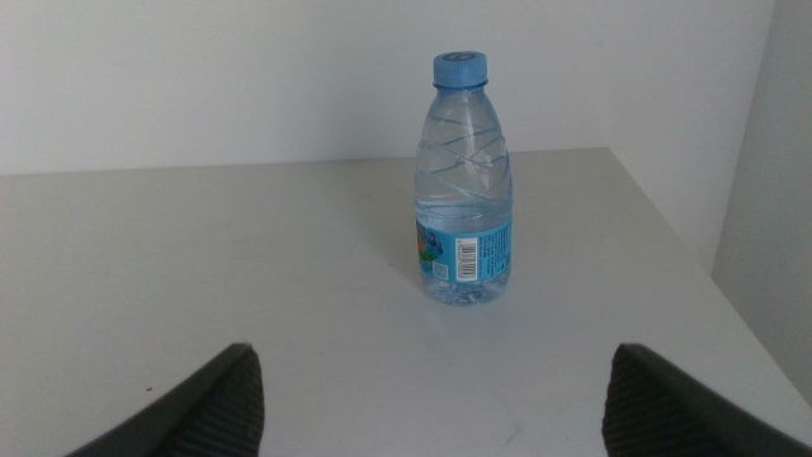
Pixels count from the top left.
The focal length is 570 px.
**Should the TCP slide left or right to align with the bottle near (463, 183)? Format: JSON**
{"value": "right"}

**How far left or right should I steer the arm to line up with the blue cap near (461, 67) in metres? Format: JSON Positive means right.**
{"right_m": 0.024}

**What is the projected distance from the fingertips to the bottle near (463, 183) along the approach direction in metres? Format: JSON**
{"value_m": 0.242}

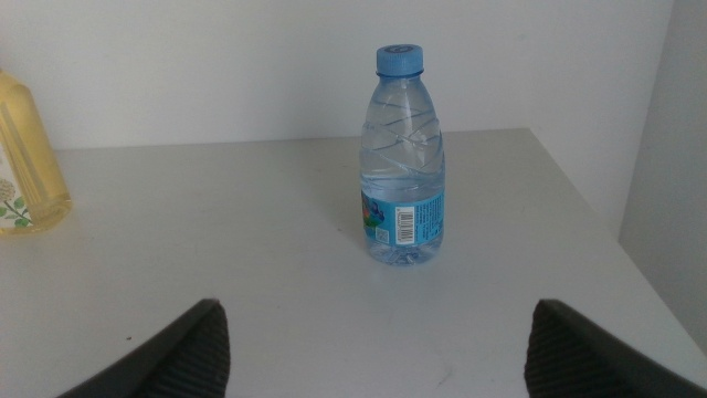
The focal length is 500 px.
**Should the TCP slide left or right to align with the bottle near (401, 155)? Format: JSON**
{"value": "right"}

**How far left or right should I steer the arm to line up with the blue cap near (399, 59) in metres? Format: JSON Use signs: + is right.**
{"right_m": 0.022}

**What is the projected distance from the fingertips to the blue cap near (399, 59) along the approach direction in metres? Format: JSON**
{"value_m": 0.233}

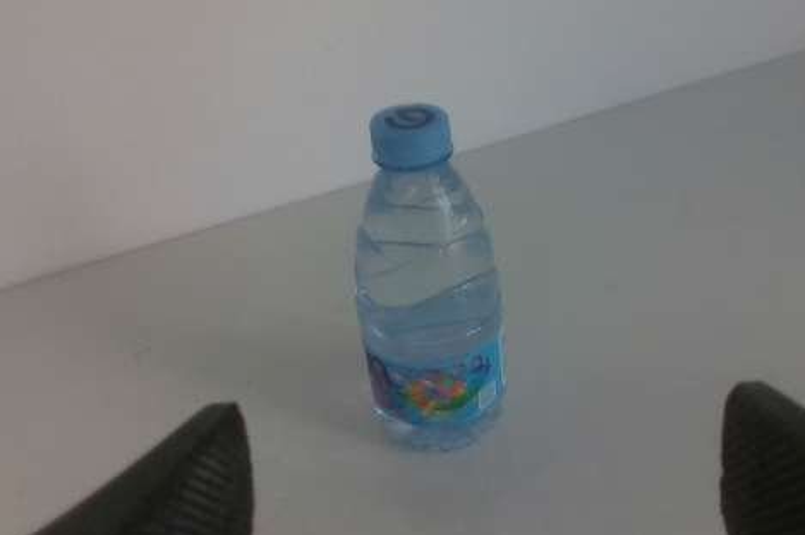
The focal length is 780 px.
**Should the TCP slide left or right to align with the blue cap near (411, 131)? Format: JSON**
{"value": "left"}

**How far left or right should I steer the arm to line up with the bottle near (429, 316) in metres? Format: JSON Use signs: + is right.**
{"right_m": -0.019}

**What is the projected distance from the fingertips to the blue cap near (411, 131) along the approach direction in metres? Format: JSON**
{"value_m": 0.192}

